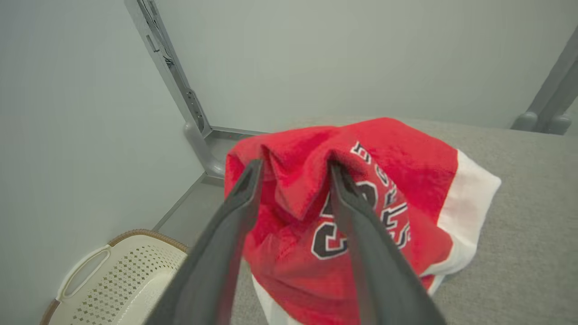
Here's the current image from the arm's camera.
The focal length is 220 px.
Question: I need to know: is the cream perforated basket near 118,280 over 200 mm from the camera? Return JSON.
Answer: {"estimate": true}

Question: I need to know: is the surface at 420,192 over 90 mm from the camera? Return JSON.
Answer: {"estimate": true}

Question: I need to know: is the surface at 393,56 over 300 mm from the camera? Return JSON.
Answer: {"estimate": true}

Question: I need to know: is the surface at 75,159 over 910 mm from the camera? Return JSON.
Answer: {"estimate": false}

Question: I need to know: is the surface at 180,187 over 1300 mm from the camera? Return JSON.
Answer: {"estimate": false}

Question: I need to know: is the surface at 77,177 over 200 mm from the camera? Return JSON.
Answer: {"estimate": true}

